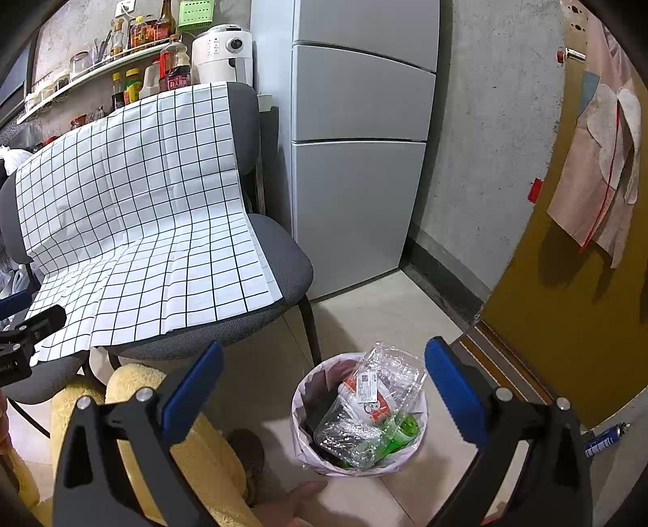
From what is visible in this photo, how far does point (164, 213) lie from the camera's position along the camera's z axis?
0.518m

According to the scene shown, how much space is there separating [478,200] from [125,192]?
1.066 m

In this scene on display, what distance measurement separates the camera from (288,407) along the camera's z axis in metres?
0.660

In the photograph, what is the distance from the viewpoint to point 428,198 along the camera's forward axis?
936 millimetres

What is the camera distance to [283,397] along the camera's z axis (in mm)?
682

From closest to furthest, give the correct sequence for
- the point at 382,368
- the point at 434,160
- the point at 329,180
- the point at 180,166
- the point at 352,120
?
the point at 382,368, the point at 180,166, the point at 352,120, the point at 329,180, the point at 434,160

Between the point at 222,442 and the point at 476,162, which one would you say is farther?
the point at 476,162

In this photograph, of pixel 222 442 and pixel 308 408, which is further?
pixel 308 408

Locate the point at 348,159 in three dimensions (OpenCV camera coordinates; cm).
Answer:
(7.2, -32.3, 65.1)

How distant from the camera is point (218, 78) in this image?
57.0 centimetres

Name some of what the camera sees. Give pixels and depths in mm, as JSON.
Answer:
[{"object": "chair", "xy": [283, 259], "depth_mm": 431}]

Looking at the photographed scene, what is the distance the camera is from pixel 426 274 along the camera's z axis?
1074 millimetres

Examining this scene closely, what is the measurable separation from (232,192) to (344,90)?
1.277 feet

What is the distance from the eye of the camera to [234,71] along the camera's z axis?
57.2cm

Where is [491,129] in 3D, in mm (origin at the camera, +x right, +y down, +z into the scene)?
(546, -468, 576)

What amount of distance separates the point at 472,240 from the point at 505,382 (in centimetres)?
55.8

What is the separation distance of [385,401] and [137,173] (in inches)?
28.91

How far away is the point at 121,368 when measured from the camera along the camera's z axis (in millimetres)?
274
